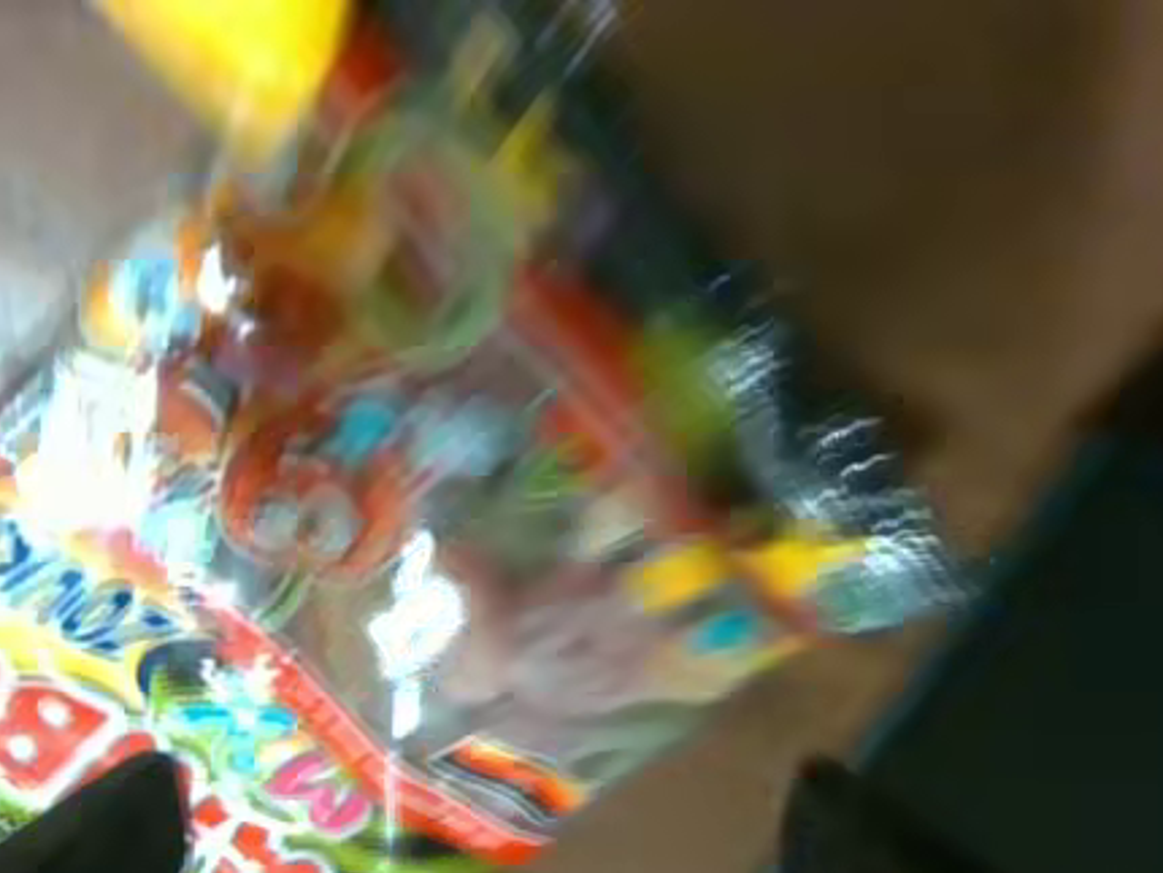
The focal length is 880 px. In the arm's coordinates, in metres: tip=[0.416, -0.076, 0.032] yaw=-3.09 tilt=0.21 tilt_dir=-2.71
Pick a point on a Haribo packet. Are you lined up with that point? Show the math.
Haribo packet: at (417, 539)
Spot straight below the gripper: (429, 652)
Offset right in the picture ≈ -0.002 m
Offset up in the picture ≈ 0.018 m
Picture right, in the arm's axes = (cos(yaw), sin(yaw)) = (cos(-3.09), sin(-3.09)) = (-0.999, -0.052)
Picture up, in the arm's axes = (-sin(yaw), cos(yaw)) = (0.052, -0.999)
Move = offset right · picture right + offset up · picture up = -0.002 · (-0.999, -0.052) + 0.018 · (0.052, -0.999) = (0.003, -0.018) m
Goal = tip + move = (0.416, -0.076) + (0.003, -0.018) = (0.419, -0.094) m
Distance to move = √(0.003² + (-0.018)²) = 0.018 m
Lined up (within 0.02 m)? 0.018 < 0.02, so yes
